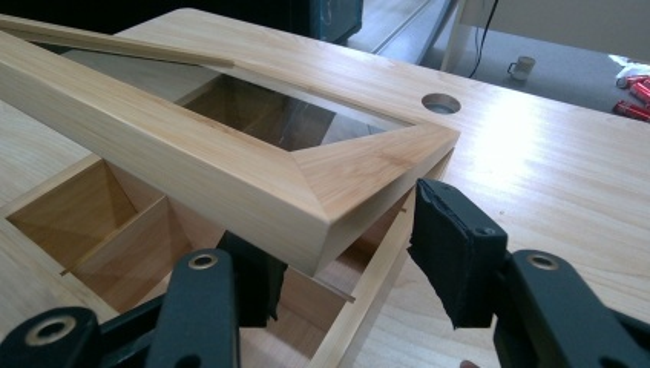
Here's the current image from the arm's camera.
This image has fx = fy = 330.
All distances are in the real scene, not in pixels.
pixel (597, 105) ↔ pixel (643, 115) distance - 0.18 m
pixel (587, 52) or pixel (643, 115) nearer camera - Pixel (643, 115)
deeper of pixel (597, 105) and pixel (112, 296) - Pixel (597, 105)
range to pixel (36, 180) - 0.33 m
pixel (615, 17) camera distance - 1.20 m
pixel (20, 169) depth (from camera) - 0.34 m
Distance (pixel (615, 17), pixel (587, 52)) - 1.01 m
